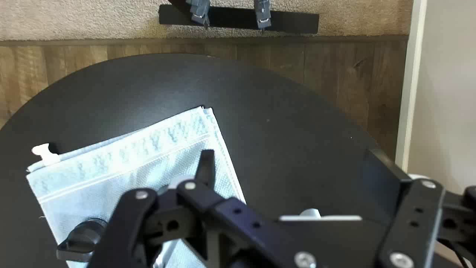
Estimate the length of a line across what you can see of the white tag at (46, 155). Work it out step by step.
True size ≈ 4.6 cm
Edges: (38, 145), (53, 163)
Size in the image = √((53 - 38)² + (163 - 145)²) = 23 px
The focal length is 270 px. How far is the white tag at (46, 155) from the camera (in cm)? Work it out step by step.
Distance from the camera = focal length · true size / size in the image = 270 · 4.6 / 23 = 54.0 cm
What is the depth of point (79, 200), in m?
0.58
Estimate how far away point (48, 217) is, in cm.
59.1
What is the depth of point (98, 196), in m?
0.57
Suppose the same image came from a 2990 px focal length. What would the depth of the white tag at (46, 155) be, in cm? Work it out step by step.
Distance from the camera = focal length · true size / size in the image = 2990 · 4.6 / 23 = 598.0 cm
